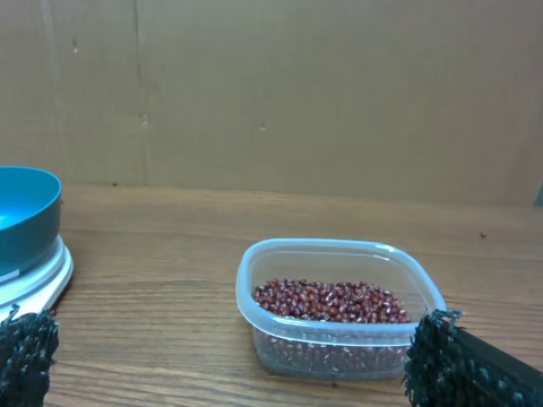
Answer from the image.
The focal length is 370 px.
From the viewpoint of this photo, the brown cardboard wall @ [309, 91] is 56.0 cm away.
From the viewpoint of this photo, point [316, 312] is 30.8 cm away.
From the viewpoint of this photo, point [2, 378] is 7.0 cm away.
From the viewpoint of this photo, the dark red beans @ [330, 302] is 32.5 cm away.
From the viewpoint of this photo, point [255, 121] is 57.9 cm away.
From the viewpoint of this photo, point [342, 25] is 52.3 cm away.
